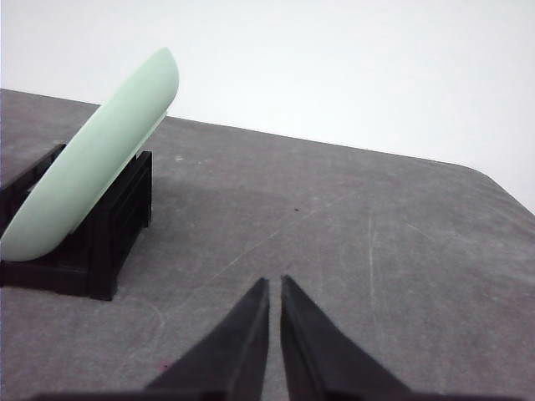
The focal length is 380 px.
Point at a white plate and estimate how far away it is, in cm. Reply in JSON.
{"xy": [97, 154], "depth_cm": 21.7}
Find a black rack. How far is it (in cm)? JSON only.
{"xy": [82, 267], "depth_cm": 28.2}
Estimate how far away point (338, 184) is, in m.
0.568
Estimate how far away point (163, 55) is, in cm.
26.1
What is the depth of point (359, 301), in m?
0.340
